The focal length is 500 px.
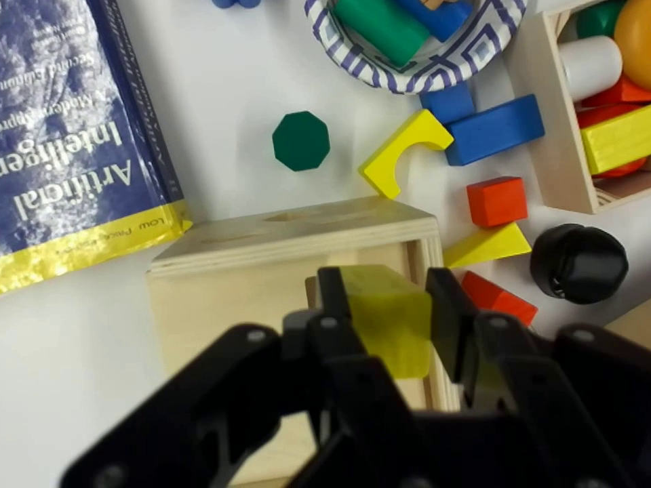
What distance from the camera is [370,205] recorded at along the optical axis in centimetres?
32.4

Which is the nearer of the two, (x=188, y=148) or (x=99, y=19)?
(x=99, y=19)

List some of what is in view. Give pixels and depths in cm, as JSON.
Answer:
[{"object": "yellow cube", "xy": [390, 324], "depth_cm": 16.1}]

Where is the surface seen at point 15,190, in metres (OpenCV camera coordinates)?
(-0.204, -0.035, 0.315)

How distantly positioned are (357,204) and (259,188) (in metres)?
0.08

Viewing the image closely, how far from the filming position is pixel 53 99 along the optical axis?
1.017ft

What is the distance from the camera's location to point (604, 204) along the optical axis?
13.32 inches

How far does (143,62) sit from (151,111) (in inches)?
1.60

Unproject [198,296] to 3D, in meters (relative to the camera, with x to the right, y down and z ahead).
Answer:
(-0.064, 0.027, 0.247)

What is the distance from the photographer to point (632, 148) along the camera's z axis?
1.085ft

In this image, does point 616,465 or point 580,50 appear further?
point 580,50

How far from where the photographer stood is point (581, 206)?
0.35 meters

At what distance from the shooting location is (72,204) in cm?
32.0

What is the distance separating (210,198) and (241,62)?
0.339ft

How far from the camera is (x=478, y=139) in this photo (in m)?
0.36

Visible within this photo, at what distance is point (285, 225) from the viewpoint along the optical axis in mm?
288

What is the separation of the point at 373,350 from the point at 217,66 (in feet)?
0.91

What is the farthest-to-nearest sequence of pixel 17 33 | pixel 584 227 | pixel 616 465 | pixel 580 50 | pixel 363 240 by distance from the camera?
pixel 584 227
pixel 580 50
pixel 17 33
pixel 363 240
pixel 616 465
